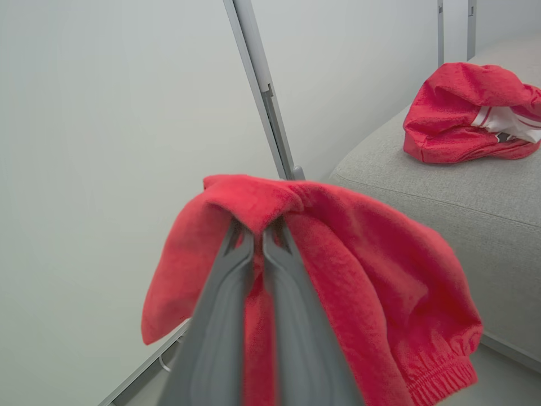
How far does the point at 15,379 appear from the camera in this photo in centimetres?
47.3

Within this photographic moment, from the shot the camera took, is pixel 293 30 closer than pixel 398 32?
Yes

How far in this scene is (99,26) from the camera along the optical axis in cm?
44.0

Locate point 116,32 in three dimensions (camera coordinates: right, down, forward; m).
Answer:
(-0.271, -0.301, 0.459)

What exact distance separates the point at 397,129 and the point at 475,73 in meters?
0.206

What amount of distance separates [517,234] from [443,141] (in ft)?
0.558

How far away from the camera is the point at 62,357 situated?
522 millimetres

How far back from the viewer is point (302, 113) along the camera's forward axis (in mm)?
815

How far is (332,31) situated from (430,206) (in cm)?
66.1

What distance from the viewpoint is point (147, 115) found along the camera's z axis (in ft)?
1.736

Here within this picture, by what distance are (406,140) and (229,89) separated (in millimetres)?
404

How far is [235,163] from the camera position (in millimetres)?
699

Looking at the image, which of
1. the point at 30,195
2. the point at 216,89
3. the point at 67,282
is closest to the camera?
the point at 30,195

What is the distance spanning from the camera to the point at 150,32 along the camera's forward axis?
495 millimetres

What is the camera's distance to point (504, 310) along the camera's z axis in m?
0.385

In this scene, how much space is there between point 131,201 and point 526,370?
791mm

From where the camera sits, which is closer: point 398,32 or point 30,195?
point 30,195

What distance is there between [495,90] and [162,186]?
0.595m

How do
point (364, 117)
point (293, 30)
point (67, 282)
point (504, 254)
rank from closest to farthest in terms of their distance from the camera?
1. point (504, 254)
2. point (67, 282)
3. point (293, 30)
4. point (364, 117)

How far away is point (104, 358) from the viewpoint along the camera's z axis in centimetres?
58.1

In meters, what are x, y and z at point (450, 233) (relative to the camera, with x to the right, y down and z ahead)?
(0.263, 0.044, 0.402)

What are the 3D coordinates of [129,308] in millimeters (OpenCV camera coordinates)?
(-308, 231, 595)
